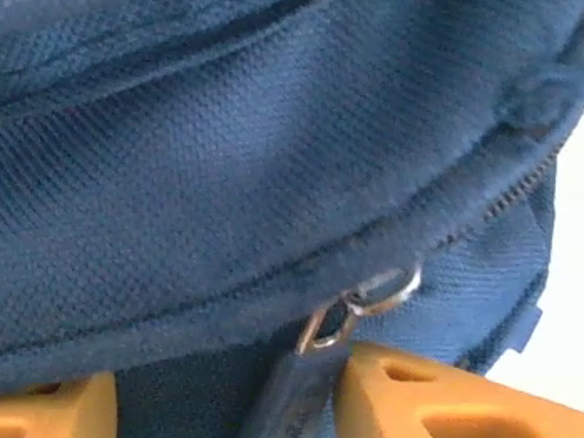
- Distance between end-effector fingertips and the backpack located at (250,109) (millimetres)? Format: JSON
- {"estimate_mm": 42}
